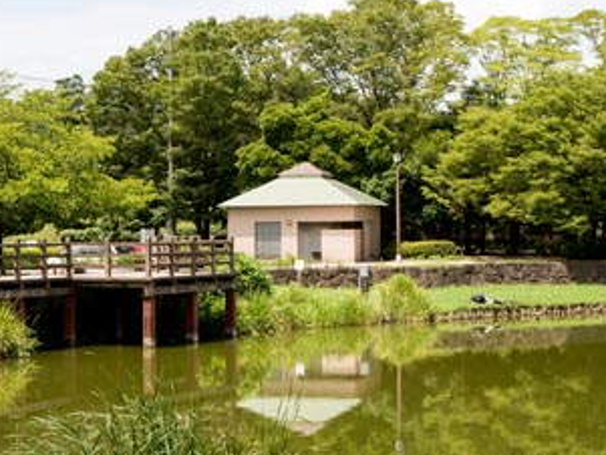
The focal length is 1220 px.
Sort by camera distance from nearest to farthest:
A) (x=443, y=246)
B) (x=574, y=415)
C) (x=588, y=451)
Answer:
(x=588, y=451) → (x=574, y=415) → (x=443, y=246)

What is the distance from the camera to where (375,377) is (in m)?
23.7

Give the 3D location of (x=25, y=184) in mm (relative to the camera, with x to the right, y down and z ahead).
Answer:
(-7665, -1204, 33364)

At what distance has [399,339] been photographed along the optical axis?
102 feet

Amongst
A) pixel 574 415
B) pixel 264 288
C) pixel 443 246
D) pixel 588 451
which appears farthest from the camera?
pixel 443 246

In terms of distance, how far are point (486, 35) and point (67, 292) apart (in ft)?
99.0

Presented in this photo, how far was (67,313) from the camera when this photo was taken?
27.7 metres

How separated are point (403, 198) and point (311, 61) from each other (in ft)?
29.0

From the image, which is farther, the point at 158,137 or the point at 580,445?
the point at 158,137

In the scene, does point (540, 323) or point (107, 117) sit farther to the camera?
point (107, 117)

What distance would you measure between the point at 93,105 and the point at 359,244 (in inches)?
598

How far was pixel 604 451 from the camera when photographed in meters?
16.1

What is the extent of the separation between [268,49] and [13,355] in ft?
115

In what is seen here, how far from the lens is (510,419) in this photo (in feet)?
61.9

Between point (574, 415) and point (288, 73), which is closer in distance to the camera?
point (574, 415)

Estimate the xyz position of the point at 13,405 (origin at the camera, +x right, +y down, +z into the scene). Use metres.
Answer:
(-4.48, 2.75, 18.56)

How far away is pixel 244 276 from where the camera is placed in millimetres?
32451

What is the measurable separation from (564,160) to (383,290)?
1234 centimetres

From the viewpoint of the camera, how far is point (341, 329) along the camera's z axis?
33472 mm

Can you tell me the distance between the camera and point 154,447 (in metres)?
7.73

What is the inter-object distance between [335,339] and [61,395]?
11944 millimetres

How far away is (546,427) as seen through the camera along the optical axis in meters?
18.1

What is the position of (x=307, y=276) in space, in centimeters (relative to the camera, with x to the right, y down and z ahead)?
(12, 163, 4048)
